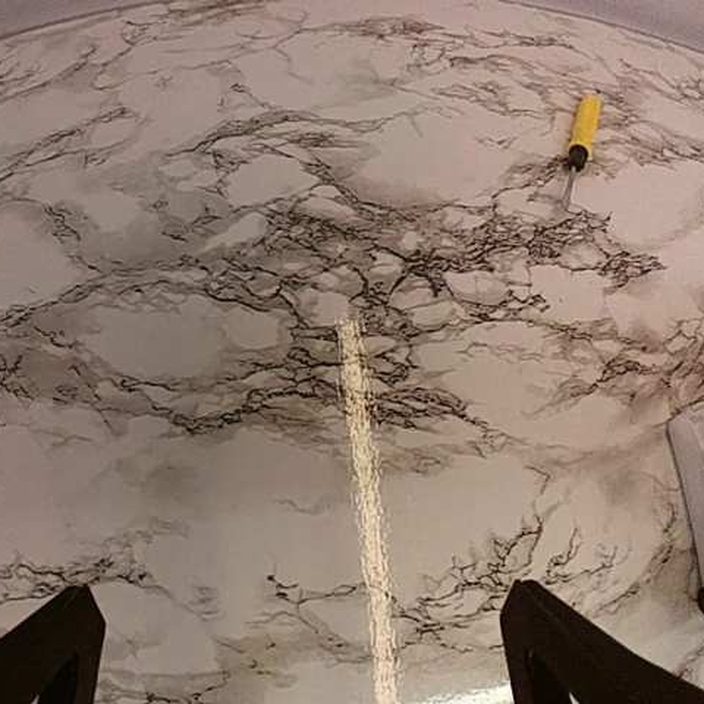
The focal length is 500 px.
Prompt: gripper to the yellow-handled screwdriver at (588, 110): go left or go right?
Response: Right.

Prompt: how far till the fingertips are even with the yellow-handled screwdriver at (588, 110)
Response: 31.0 cm.

